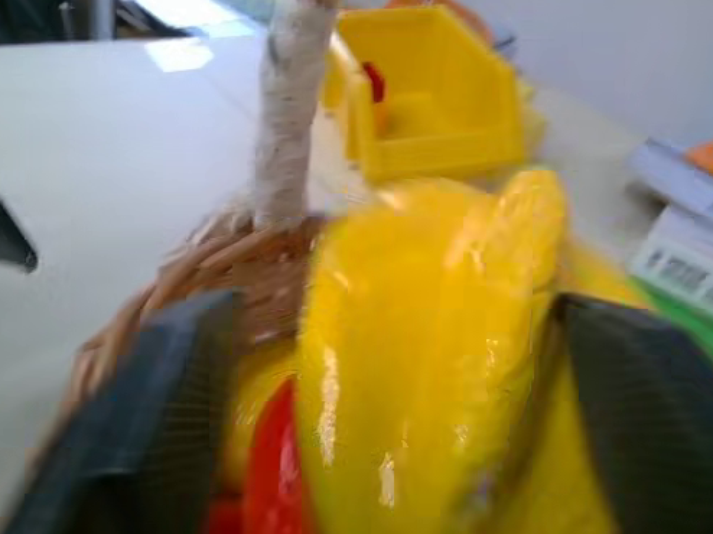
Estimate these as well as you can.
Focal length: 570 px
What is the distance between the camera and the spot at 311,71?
15.6 cm
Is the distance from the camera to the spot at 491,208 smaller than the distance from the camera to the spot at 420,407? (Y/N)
N
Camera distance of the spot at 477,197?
12.1 cm
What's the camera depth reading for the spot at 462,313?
9.5 cm
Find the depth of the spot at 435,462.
8.3 cm
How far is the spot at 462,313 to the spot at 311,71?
9.1 cm
